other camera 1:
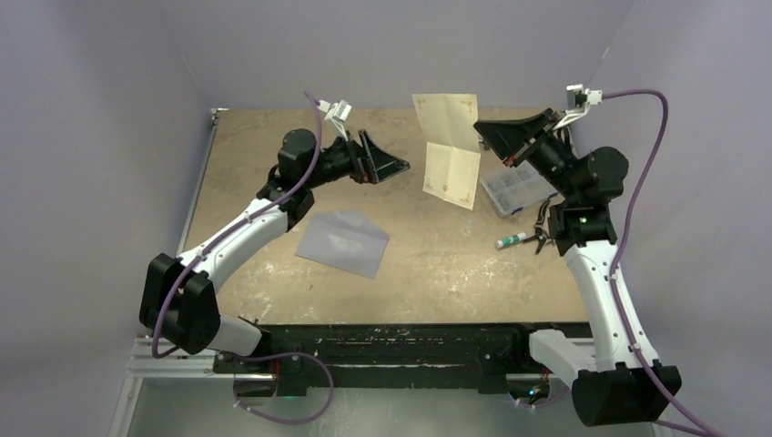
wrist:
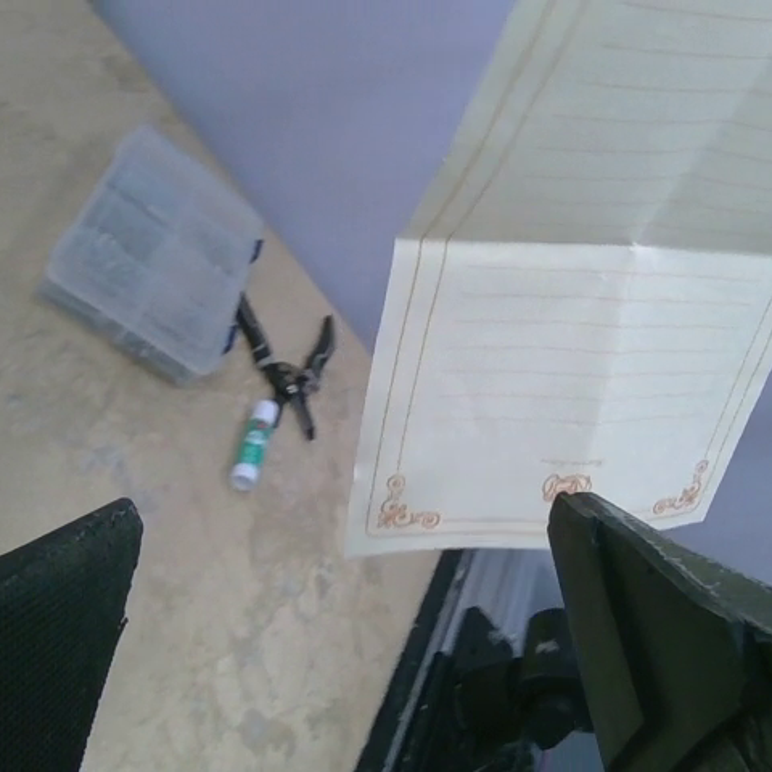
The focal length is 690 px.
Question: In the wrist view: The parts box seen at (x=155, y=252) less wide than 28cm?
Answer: yep

